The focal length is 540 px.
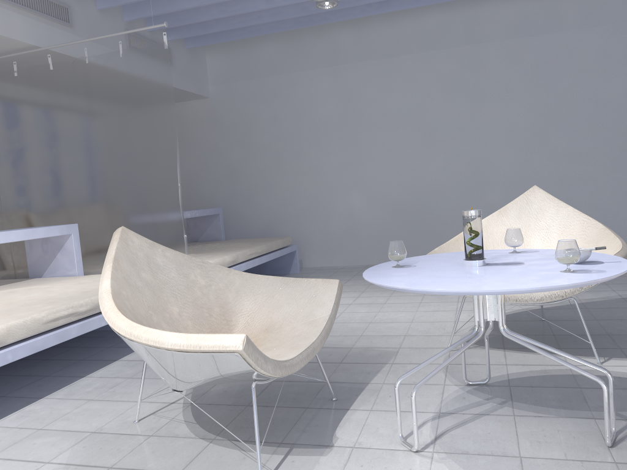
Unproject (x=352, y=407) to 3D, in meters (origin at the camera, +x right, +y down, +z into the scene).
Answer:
(0.15, 0.65, 2.06)

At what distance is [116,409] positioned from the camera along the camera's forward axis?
225cm

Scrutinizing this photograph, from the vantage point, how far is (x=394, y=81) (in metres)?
5.59

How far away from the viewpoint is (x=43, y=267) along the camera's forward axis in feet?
12.4

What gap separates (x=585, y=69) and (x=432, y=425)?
4446 mm

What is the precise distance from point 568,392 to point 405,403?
61 cm

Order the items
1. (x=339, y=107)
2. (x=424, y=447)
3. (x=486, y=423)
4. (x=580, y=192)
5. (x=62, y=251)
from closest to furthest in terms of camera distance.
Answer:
(x=424, y=447)
(x=486, y=423)
(x=62, y=251)
(x=580, y=192)
(x=339, y=107)

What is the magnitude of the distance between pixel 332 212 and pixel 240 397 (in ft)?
12.5

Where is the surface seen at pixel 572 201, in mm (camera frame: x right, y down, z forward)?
(2486, -321, 5218)

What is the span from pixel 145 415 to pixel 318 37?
4646mm

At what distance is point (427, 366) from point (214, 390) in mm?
958

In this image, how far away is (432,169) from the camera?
5567mm

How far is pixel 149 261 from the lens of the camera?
6.68ft

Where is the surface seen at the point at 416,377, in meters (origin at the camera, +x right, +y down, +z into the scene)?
(0.44, 0.61, 2.32)

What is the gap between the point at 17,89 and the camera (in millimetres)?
3845

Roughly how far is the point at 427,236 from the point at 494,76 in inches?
67.1

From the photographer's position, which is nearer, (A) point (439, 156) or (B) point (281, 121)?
(A) point (439, 156)

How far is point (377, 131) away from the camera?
5691 millimetres

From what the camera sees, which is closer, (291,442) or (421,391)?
(291,442)

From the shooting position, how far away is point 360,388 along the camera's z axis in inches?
88.7

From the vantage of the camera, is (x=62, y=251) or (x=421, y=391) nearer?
(x=421, y=391)

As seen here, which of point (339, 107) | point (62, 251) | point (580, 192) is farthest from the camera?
point (339, 107)

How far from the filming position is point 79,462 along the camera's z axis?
5.90 feet
